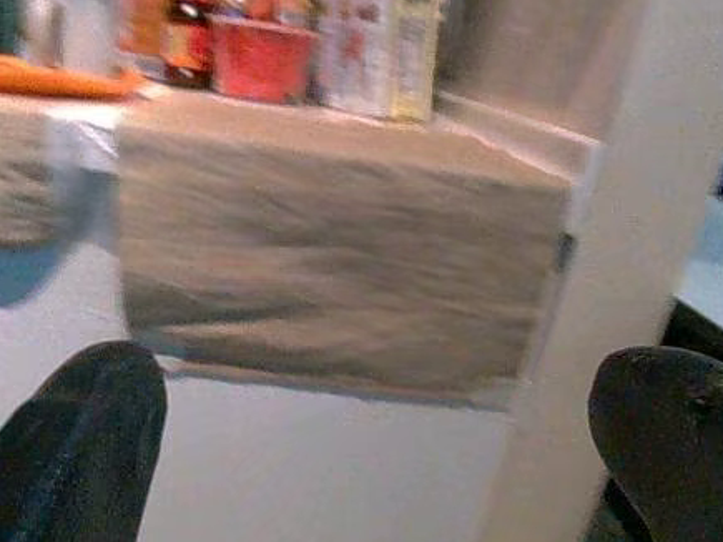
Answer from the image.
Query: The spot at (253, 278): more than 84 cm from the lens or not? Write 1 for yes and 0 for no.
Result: 0
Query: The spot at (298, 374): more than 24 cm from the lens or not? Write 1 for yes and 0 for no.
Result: 1
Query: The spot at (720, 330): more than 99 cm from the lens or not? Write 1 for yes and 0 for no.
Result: 0
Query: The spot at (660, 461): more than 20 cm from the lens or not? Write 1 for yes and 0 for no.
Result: 0
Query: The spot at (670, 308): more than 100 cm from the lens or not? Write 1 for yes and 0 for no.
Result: 0
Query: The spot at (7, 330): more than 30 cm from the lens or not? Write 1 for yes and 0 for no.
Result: 1
